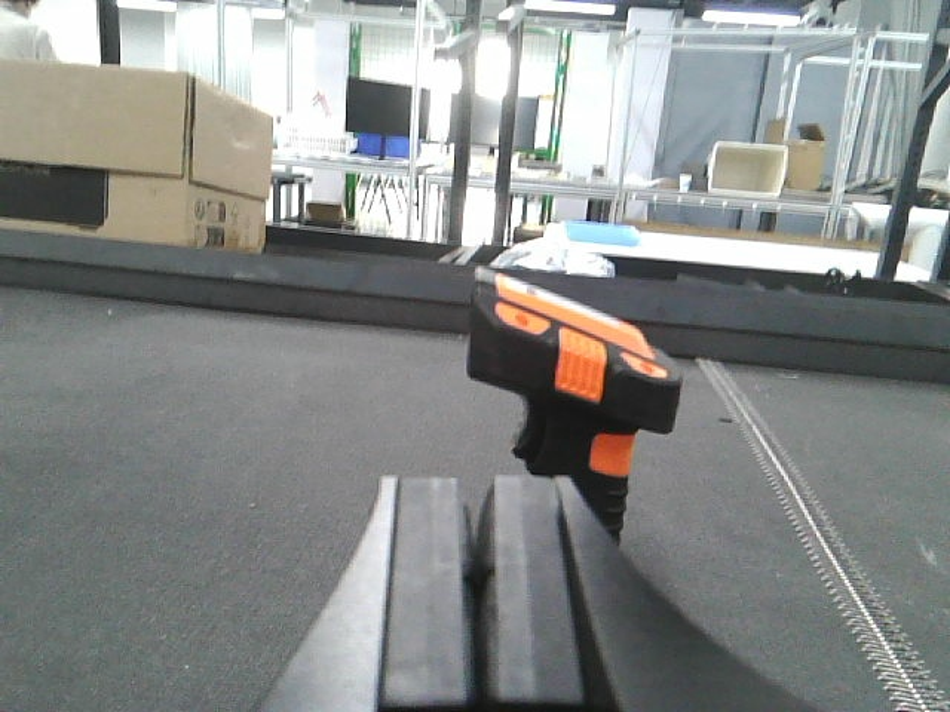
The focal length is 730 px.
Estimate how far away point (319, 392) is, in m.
0.696
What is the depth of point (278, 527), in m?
0.462
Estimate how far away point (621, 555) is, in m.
0.097
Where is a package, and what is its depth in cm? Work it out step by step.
Location: (116, 152)
Opposite edges: (124, 238), (140, 70)
Apparent size = √((140 - 124)² + (238 - 70)²) = 169 px
Actual size ≈ 22.1 cm
Distance from the camera = focal length × actual size / apparent size = 730 × 22.1 / 169 = 95.5 cm
